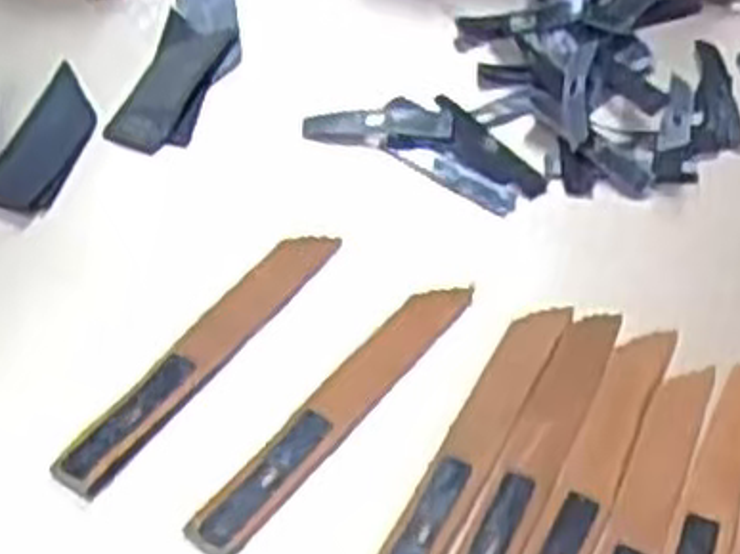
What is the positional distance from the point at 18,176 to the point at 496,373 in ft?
0.60

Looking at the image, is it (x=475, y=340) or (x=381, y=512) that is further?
(x=475, y=340)

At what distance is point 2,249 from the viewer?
43.7 cm

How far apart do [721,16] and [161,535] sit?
0.30 m

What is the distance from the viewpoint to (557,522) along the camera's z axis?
38.2 cm

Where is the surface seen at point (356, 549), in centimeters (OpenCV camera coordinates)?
(-0.4, 7.7, 36.7)

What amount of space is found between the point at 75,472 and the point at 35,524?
20 mm

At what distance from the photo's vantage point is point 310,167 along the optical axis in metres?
0.47

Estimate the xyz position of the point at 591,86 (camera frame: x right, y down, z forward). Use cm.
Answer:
(8.0, -6.9, 48.8)

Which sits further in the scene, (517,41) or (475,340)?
(517,41)

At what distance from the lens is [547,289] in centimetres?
43.2

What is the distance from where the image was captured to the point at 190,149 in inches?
18.59

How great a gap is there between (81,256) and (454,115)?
0.14 metres

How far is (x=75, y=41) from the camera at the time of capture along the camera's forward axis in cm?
49.3

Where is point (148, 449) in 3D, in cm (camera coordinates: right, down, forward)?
(-6.7, 5.2, 38.7)

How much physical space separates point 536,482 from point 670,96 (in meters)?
0.16

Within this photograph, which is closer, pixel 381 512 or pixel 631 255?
pixel 381 512

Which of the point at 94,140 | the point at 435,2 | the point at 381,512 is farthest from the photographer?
the point at 435,2

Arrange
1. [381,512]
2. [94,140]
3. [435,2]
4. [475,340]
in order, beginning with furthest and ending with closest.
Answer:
1. [435,2]
2. [94,140]
3. [475,340]
4. [381,512]

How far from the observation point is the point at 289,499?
37.6cm

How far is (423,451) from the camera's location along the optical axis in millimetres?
389

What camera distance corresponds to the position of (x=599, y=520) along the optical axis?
382 mm

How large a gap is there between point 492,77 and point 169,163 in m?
0.12
